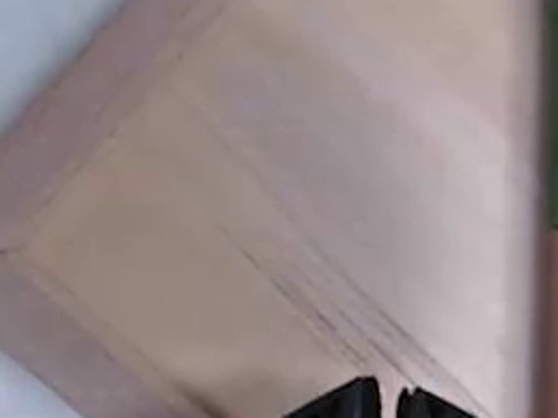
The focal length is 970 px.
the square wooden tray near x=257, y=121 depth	132 millimetres
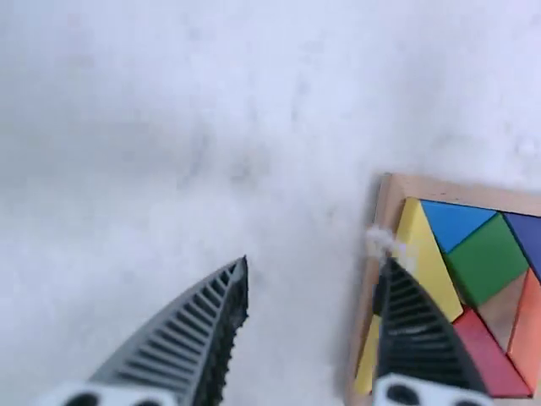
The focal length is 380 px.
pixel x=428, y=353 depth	88 millimetres
